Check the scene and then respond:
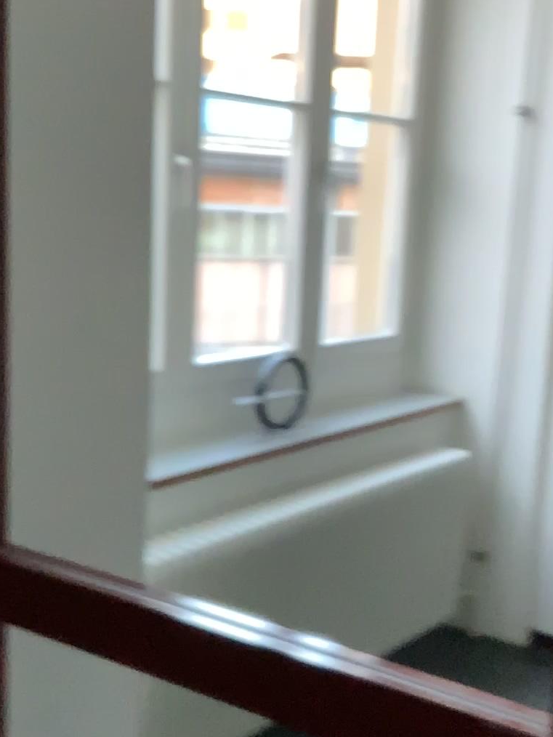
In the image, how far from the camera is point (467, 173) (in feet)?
13.4

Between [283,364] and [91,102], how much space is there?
1.65 meters

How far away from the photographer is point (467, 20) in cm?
402

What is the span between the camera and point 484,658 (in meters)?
3.92

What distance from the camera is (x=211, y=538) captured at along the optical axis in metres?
2.97

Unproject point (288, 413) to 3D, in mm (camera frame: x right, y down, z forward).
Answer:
(38, 142, 3681)

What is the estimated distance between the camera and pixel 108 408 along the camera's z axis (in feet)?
7.30

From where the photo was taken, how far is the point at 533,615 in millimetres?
3956

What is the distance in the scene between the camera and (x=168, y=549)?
282 cm

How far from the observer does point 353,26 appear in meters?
4.21

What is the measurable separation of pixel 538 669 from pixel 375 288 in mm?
1412

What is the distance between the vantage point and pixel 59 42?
2024mm

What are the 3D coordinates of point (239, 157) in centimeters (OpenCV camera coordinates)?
(-14, -82, 462)

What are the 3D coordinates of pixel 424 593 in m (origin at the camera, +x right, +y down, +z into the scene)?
(0.48, 0.74, 3.79)
